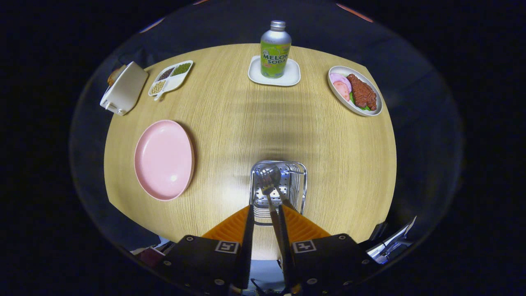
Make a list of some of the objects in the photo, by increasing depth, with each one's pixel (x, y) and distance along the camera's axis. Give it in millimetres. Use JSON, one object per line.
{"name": "pink plate", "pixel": [164, 156], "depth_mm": 252}
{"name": "brown fried meat", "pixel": [364, 95], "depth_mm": 254}
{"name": "pink tomato slice", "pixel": [341, 87], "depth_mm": 269}
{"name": "white oval plate", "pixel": [345, 71], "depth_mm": 281}
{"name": "white oval plate", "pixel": [291, 75], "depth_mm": 286}

